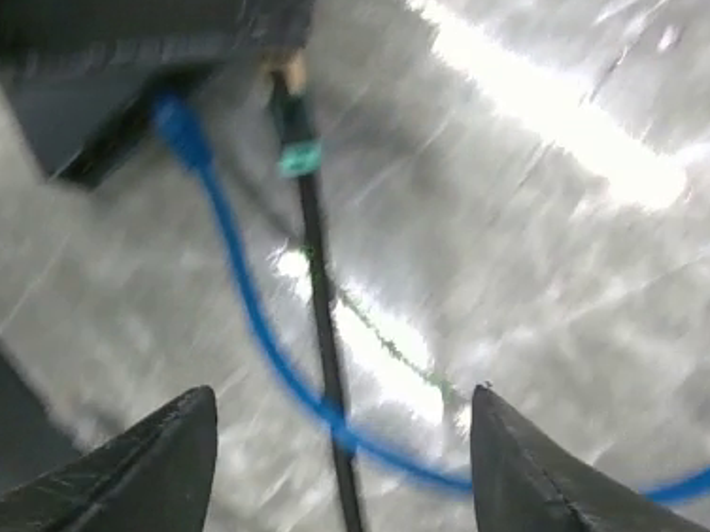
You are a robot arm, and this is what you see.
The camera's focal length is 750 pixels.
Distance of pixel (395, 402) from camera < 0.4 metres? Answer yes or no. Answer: Yes.
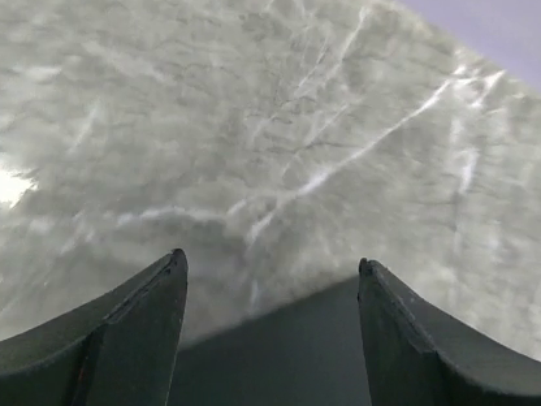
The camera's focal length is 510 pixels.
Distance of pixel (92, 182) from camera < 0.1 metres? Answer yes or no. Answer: No.
